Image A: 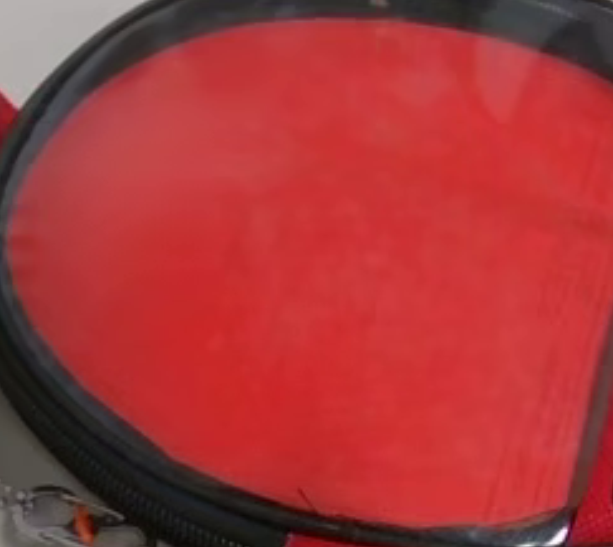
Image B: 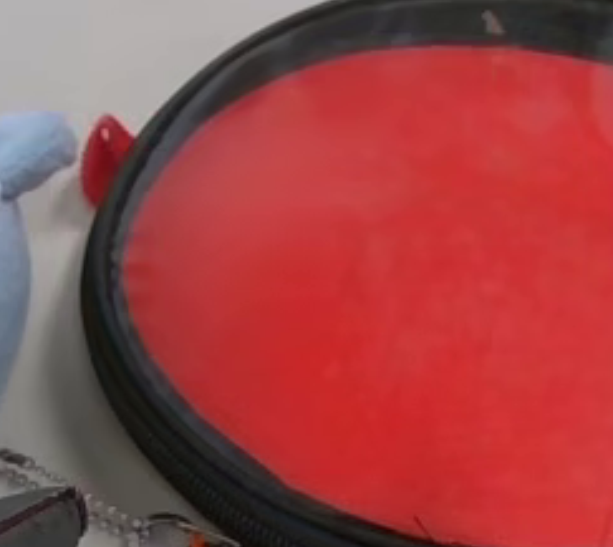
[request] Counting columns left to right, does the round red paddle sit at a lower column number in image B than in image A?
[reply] no
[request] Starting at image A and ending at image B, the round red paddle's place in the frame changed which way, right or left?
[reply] right
